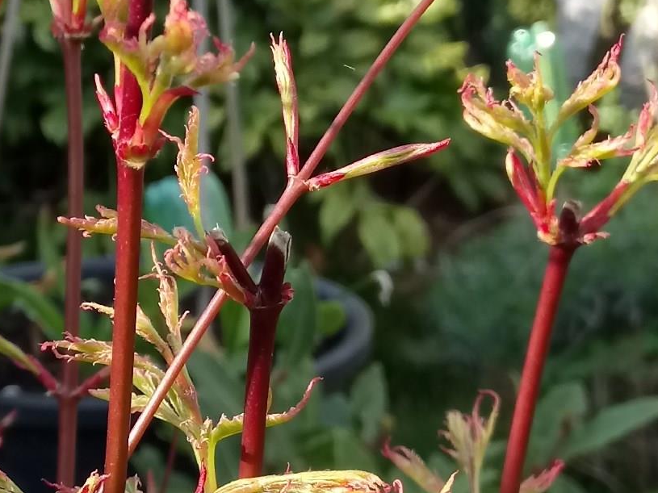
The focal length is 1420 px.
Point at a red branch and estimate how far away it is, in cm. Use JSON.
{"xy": [317, 158], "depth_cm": 27.8}
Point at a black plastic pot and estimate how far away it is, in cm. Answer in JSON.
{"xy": [31, 464], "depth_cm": 75.5}
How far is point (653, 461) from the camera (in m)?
0.870
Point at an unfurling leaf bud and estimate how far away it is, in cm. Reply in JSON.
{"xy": [287, 102], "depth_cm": 27.3}
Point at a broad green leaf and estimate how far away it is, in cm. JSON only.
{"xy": [615, 425], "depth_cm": 63.5}
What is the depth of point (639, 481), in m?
0.869
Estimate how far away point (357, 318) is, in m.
0.906
